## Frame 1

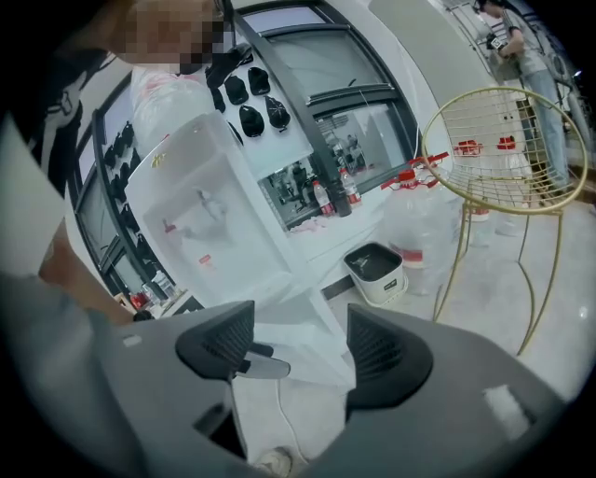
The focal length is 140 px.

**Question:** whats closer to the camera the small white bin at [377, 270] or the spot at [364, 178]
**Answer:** The small white bin at [377, 270]

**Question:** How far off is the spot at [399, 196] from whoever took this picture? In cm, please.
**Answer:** 46.2 cm

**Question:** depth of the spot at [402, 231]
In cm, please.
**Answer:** 46.3 cm

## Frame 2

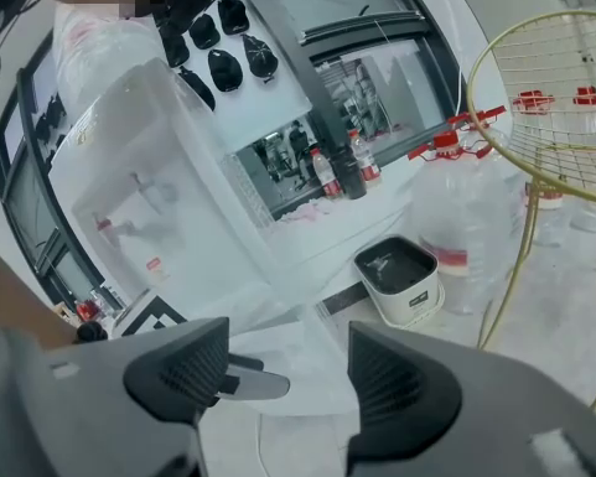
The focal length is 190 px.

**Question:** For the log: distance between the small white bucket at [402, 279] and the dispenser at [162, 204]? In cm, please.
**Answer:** 64.5 cm

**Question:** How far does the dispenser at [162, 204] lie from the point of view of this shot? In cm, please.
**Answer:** 21.5 cm

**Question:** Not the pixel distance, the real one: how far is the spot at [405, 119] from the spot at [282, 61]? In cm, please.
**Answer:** 79.8 cm

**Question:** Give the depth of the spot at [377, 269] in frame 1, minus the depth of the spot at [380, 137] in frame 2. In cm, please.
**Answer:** -38.1 cm

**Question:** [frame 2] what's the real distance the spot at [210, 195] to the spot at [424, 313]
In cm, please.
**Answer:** 62.1 cm

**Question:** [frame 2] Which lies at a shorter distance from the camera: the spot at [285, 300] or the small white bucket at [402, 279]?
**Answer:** The spot at [285, 300]

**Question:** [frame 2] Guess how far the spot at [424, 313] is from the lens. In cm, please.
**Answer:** 48.4 cm

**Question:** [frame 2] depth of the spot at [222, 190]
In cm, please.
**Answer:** 23.5 cm

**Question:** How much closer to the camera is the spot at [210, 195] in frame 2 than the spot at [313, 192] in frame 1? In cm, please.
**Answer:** 72.3 cm

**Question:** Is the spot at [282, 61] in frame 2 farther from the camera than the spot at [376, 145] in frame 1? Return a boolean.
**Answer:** False

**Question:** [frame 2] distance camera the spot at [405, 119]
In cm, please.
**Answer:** 96.3 cm

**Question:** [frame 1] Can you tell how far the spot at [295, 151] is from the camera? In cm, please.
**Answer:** 87.0 cm

